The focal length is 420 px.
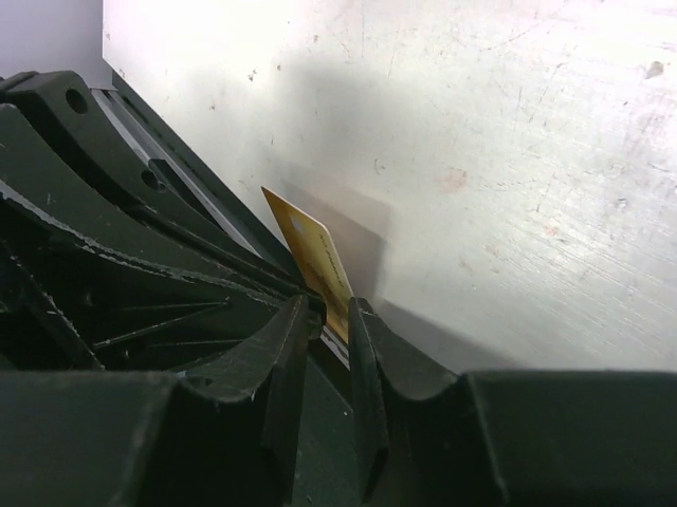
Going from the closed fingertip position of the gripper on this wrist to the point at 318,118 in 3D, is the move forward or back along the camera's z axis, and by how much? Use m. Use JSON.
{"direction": "forward", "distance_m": 0.023}

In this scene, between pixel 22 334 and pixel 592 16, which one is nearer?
pixel 592 16

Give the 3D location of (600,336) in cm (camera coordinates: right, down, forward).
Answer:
(6.2, 2.0, 9.6)

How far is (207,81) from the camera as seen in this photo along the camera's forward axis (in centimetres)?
25.6

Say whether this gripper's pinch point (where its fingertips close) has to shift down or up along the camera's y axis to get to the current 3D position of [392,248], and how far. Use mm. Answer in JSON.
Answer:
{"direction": "up", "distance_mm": 20}

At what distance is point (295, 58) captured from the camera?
0.182 metres

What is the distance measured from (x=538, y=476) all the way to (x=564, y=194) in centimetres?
8.7

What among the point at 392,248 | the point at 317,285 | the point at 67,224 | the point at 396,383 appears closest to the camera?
the point at 396,383

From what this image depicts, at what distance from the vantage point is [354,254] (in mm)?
162

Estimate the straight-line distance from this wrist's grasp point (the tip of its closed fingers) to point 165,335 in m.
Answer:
0.063

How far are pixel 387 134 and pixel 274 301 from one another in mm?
71

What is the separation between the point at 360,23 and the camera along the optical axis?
14.9 centimetres

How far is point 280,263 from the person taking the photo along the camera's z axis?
209mm

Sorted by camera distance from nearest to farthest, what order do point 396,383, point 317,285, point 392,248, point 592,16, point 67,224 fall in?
1. point 396,383
2. point 592,16
3. point 67,224
4. point 392,248
5. point 317,285

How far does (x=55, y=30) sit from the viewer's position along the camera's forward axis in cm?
47.5

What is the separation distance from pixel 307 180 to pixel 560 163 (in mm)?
106

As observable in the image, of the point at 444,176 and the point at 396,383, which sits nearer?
the point at 396,383

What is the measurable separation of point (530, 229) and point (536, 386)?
83 mm

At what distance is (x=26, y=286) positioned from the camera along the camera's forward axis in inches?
4.77

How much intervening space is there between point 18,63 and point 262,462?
59.6 cm

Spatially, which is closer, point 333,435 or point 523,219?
point 523,219

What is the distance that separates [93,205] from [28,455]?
0.108m

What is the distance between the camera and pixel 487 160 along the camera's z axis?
0.377ft

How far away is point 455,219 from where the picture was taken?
0.410 ft

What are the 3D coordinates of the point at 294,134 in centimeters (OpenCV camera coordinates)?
(-1.9, -5.3, 18.7)

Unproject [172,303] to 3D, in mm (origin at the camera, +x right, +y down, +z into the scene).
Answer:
(-57, 18, 146)

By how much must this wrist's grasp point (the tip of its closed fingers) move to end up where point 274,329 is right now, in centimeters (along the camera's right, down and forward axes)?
(-1.3, 0.1, -4.3)
